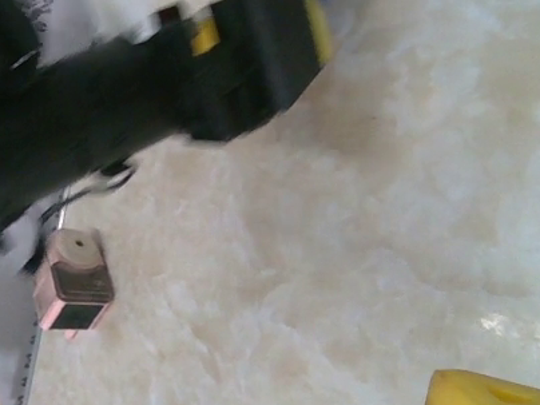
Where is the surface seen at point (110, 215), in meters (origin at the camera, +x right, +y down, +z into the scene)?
(-0.164, 0.014, 0.526)

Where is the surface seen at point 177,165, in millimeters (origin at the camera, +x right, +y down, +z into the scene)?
(-82, -33, 457)

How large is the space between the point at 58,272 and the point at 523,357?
1.269ft

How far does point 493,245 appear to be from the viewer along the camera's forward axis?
264 mm

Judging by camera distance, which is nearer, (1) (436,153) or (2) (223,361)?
(1) (436,153)

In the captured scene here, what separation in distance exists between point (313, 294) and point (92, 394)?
0.951ft

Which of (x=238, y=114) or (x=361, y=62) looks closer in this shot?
(x=238, y=114)

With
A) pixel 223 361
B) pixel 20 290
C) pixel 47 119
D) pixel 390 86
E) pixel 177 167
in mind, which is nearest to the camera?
pixel 47 119

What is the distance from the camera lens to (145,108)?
232 mm

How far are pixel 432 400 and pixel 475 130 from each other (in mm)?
209

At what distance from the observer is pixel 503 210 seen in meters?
0.26

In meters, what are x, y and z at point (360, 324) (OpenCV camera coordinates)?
(0.050, 0.069, 0.307)

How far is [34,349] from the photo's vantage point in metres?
0.64

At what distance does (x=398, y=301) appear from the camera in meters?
0.29

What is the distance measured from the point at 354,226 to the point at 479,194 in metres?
0.07

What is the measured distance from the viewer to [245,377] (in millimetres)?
362

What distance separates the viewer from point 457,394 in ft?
0.29

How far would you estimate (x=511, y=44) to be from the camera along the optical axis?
0.896ft

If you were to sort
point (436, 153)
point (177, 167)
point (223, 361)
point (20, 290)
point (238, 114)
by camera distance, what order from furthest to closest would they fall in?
point (20, 290) → point (177, 167) → point (223, 361) → point (436, 153) → point (238, 114)

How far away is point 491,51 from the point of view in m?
0.28

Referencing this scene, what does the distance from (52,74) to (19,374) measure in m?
0.61

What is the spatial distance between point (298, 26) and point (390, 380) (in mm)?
189

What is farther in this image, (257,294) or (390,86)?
(257,294)
